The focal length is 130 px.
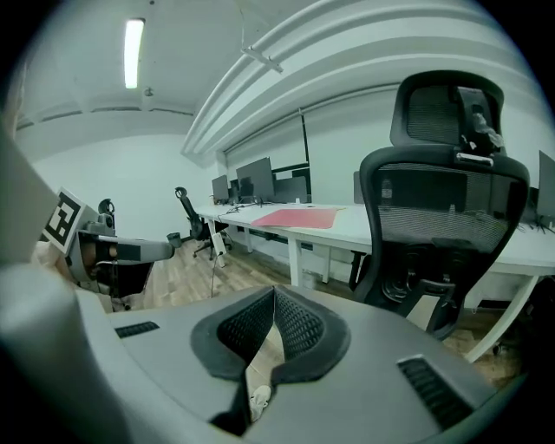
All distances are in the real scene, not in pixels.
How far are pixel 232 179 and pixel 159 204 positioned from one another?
169.1 cm

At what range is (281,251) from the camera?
1.815 metres

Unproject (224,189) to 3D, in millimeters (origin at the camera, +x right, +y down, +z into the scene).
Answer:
(-809, -473, 1939)

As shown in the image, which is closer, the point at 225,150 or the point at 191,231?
the point at 191,231

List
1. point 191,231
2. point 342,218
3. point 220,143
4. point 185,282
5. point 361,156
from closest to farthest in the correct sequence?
point 342,218
point 361,156
point 185,282
point 191,231
point 220,143

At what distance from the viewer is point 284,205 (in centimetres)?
122.1

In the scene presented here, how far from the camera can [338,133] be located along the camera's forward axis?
1036mm

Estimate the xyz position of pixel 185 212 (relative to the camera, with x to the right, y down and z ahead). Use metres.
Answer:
(-2.062, -0.159, 2.633)

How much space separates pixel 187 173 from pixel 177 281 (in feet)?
7.726

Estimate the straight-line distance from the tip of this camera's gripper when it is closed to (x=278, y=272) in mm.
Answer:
1449

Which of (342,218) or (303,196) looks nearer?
(342,218)

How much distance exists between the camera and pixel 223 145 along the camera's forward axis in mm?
2043

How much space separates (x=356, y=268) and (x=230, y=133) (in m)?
2.331

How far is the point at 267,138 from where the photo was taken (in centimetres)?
162.4

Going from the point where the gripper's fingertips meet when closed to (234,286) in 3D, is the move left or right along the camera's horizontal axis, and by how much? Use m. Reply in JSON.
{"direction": "left", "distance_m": 0.436}

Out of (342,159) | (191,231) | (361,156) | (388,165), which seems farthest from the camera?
(191,231)

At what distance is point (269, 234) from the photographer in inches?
84.41

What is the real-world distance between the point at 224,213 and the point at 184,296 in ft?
3.277

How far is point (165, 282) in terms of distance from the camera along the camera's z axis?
1.314m

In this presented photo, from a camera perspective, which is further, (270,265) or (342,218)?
(270,265)

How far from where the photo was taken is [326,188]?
4.182 feet

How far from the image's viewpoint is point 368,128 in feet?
2.785

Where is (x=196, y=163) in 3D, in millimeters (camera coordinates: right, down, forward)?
(-1895, -1343, 2707)

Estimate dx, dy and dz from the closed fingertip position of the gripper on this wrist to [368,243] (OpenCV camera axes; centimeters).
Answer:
(32.9, 2.8, 29.1)

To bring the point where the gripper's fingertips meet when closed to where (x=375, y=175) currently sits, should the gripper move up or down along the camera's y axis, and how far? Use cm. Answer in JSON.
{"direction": "up", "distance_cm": 16.1}

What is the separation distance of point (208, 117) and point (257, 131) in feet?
2.531

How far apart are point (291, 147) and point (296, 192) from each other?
0.626 m
